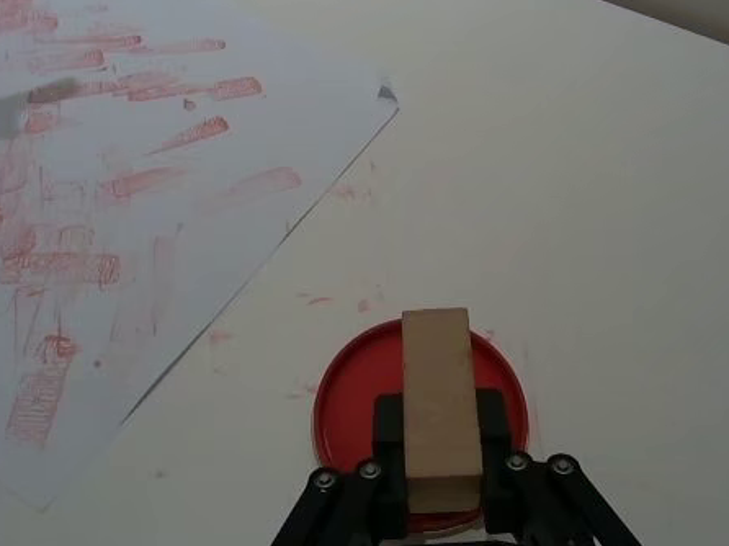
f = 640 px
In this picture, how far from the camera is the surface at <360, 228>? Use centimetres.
25.6cm
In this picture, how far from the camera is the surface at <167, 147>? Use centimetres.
27.4cm
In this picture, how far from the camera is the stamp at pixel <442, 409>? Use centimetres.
16.0cm
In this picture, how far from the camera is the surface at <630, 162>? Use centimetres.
27.3cm
